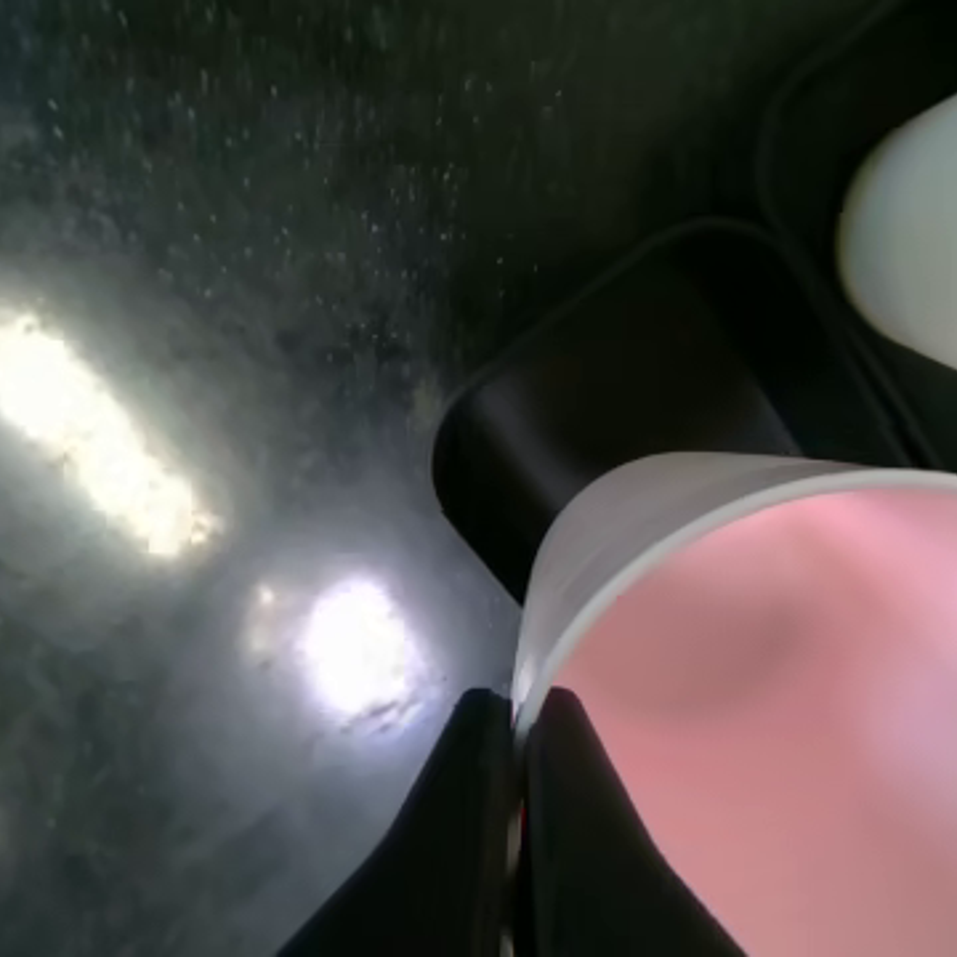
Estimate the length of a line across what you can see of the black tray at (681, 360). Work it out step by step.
Actual span ≈ 10.6 cm
Opposite edges: (435, 471), (836, 330)
Span in pixels = √((836 − 435)² + (471 − 330)²) = 425 px
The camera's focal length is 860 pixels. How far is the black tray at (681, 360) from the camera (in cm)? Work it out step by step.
Depth = focal length × actual span ÷ span in pixels = 860 × 10.6 ÷ 425 = 21.4 cm
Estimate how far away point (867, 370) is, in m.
0.215
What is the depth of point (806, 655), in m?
0.157
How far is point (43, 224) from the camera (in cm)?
20.1
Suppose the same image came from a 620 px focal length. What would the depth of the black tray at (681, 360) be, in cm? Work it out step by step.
Depth = focal length × actual span ÷ span in pixels = 620 × 10.6 ÷ 425 = 15.5 cm
